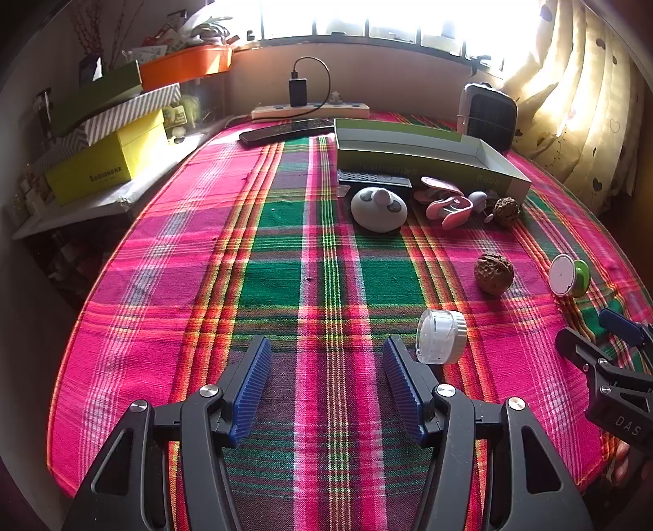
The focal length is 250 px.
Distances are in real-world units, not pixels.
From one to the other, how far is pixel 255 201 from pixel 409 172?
0.494 ft

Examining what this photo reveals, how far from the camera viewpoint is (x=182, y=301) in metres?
0.144

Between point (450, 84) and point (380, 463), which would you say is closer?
point (380, 463)

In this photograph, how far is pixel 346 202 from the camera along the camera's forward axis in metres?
0.216

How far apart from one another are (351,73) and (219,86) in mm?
347

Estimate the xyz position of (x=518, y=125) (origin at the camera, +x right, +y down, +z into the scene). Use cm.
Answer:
(55.2, -43.7, 46.3)

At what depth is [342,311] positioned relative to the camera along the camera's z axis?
0.463 feet

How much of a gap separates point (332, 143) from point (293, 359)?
313 mm

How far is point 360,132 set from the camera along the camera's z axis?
31.9 centimetres

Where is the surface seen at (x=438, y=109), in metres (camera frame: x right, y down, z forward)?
(0.316, -0.475, 0.543)

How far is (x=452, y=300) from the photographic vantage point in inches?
5.72

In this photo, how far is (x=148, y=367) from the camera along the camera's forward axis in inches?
4.42

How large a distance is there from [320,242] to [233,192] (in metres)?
0.121

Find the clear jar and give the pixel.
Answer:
(441, 337)

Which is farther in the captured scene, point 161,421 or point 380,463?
point 380,463

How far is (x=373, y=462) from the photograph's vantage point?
0.087m

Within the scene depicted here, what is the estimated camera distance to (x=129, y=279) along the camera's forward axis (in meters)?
0.156

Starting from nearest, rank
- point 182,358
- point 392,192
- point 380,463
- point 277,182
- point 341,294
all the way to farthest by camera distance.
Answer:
point 380,463 → point 182,358 → point 341,294 → point 392,192 → point 277,182
